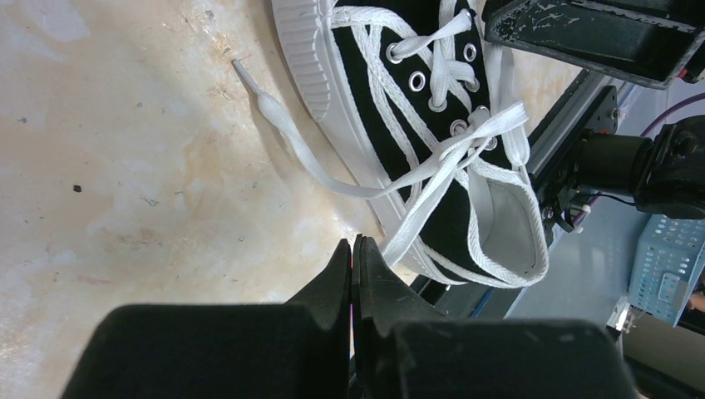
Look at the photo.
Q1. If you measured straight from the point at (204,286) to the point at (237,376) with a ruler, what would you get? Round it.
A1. 7in

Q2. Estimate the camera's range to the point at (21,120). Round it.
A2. 5in

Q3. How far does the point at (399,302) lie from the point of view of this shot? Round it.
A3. 3in

